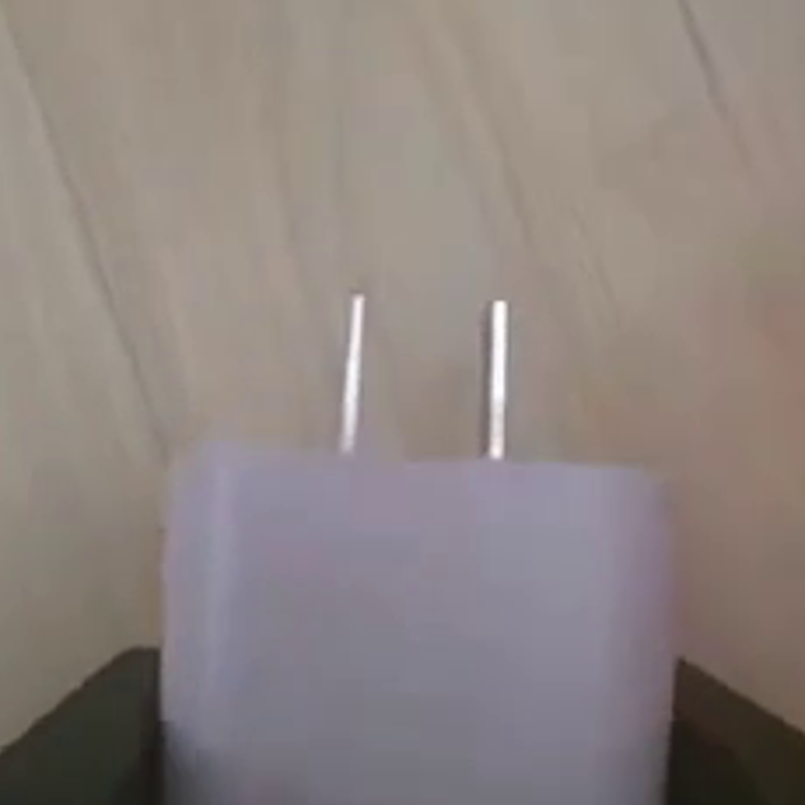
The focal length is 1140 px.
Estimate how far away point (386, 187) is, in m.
0.107
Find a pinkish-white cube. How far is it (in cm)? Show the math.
Position in the image: (407, 715)
Endpoints: (162, 729), (666, 750)
Size in pixels = √((666 − 162)² + (750 − 729)²) = 504 px
Actual size ≈ 3.8 cm
Distance from the camera = focal length × actual size ÷ size in pixels = 1140 × 3.8 ÷ 504 = 8.6 cm
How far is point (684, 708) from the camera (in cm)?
9.1
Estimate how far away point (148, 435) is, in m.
0.105
